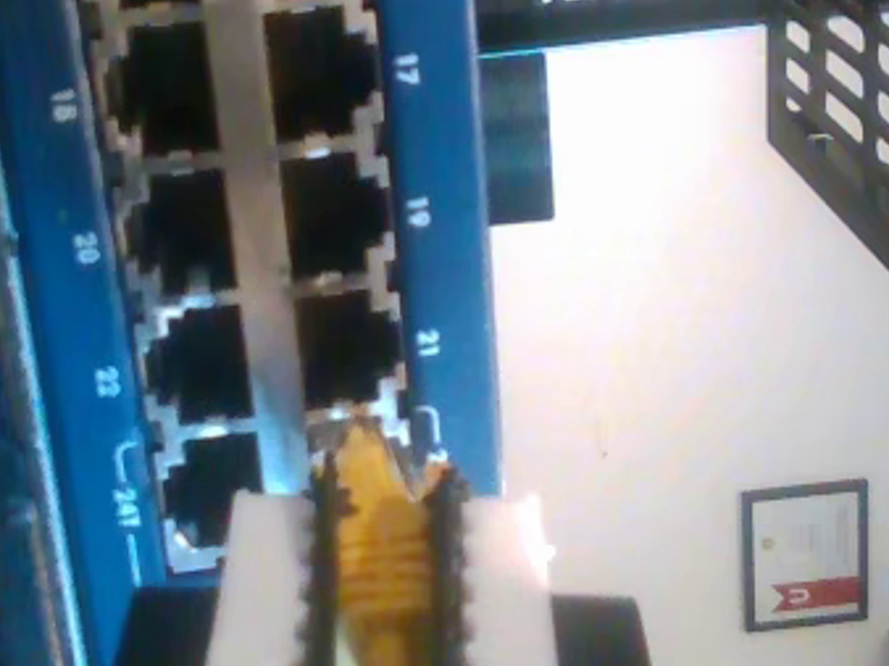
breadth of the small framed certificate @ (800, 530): 28cm
